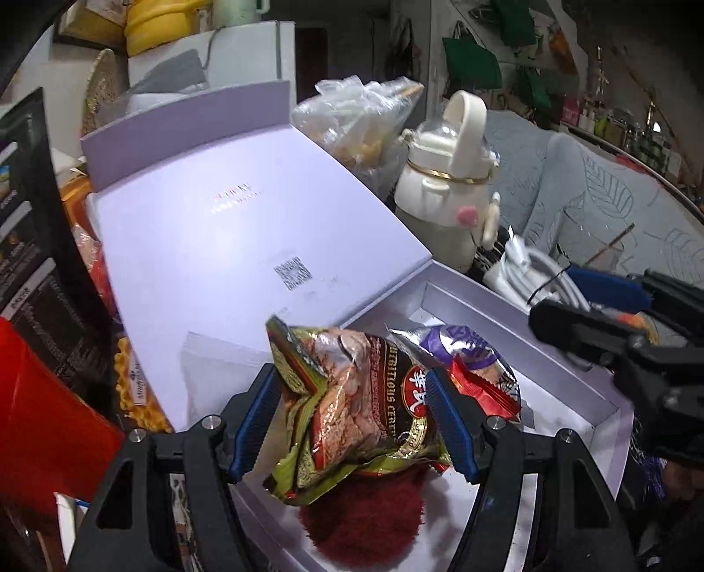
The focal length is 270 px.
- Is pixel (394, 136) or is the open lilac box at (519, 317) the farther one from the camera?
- Pixel (394, 136) is further away.
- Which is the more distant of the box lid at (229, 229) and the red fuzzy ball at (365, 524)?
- The box lid is the more distant one.
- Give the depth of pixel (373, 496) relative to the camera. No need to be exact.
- Roughly 10cm.
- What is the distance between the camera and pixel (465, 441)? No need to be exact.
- The camera is 7cm from pixel (465, 441).
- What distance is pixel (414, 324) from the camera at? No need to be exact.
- 24cm.
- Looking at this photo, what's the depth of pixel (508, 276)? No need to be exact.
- Depth: 11cm.
